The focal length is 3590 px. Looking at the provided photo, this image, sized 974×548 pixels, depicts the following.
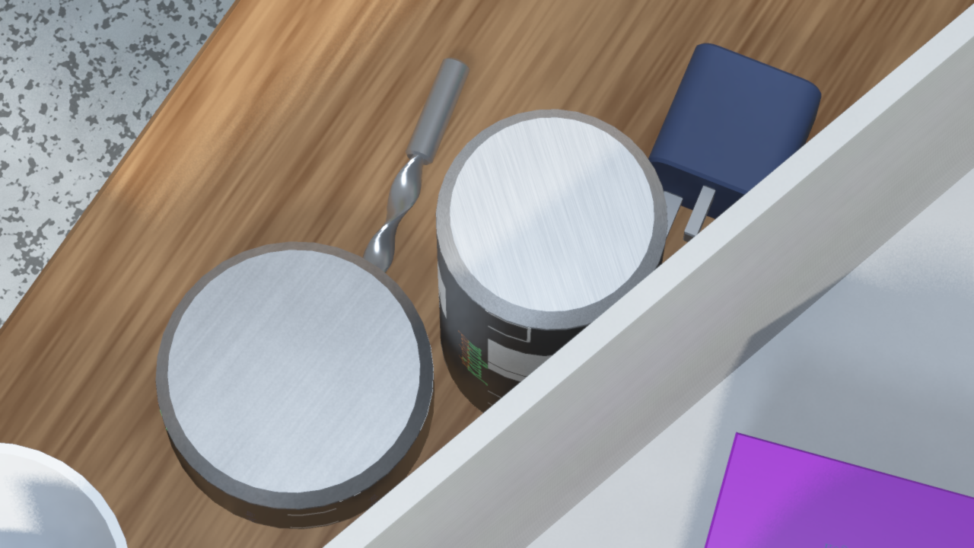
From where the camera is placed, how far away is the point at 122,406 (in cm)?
112.8

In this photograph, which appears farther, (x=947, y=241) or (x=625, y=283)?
(x=947, y=241)

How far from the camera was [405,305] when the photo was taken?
1.10 metres

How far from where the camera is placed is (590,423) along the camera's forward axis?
3.372ft

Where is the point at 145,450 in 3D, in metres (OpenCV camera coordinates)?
(-0.107, 0.055, 1.123)

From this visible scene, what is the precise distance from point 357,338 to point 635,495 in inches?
3.96

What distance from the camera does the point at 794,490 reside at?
1055 mm

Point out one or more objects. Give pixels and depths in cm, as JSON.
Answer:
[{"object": "plug", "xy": [728, 132], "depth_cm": 111.8}]

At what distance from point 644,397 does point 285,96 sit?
178 mm

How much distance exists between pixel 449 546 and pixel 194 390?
0.374ft

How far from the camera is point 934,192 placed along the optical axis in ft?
3.72

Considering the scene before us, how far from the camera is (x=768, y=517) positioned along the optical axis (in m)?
1.05

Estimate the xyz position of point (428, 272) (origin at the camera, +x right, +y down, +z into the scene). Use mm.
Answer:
(-19, -1, 1141)

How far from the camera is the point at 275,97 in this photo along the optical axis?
3.801 feet

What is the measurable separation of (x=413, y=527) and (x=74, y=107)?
114.7 centimetres

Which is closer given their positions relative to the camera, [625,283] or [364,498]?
[625,283]

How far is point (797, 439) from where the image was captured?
3.680ft
